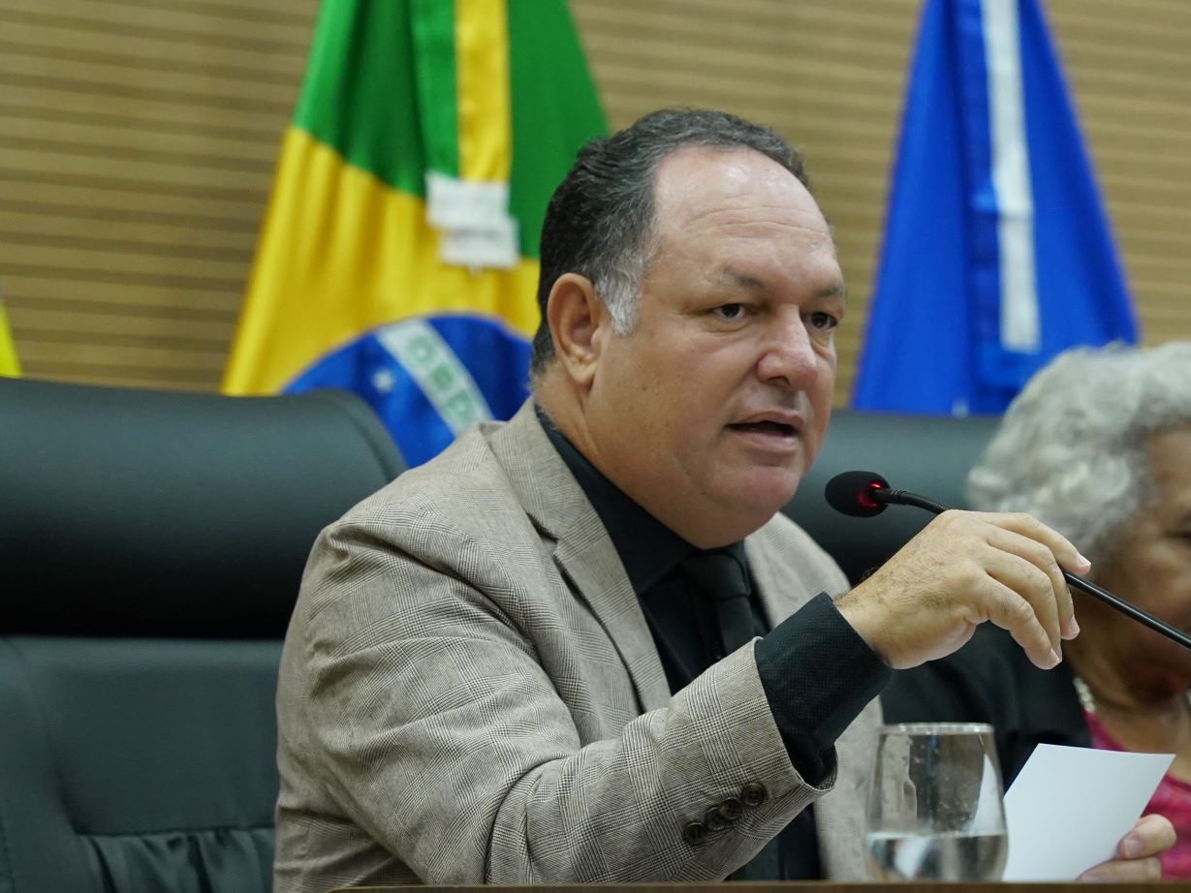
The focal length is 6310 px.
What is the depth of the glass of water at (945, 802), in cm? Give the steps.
Edge pixels: (936, 723), (936, 882)
Actual size ≈ 9.8 cm
Size in pixels = 882 - 723 = 159 px
Distance = focal length * actual size / size in pixels = 6310 * 9.8 / 159 = 388.9 cm
